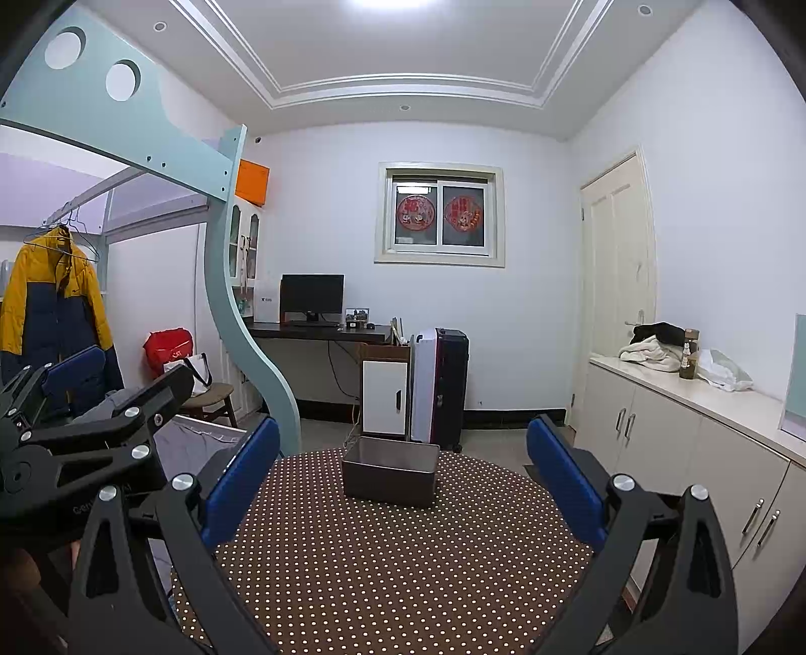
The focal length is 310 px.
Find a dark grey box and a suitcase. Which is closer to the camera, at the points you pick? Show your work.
Dark grey box: at (379, 469), depth ≈ 42.2 cm
Suitcase: at (441, 351), depth ≈ 184.6 cm
Comparison: 42.2 < 184.6
Closer to the camera: dark grey box
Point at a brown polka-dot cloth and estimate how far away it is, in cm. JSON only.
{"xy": [471, 574], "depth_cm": 27.5}
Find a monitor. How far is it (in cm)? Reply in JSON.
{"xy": [312, 294], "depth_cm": 229.0}
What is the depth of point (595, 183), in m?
1.866
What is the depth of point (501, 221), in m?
2.300
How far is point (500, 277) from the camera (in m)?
2.335
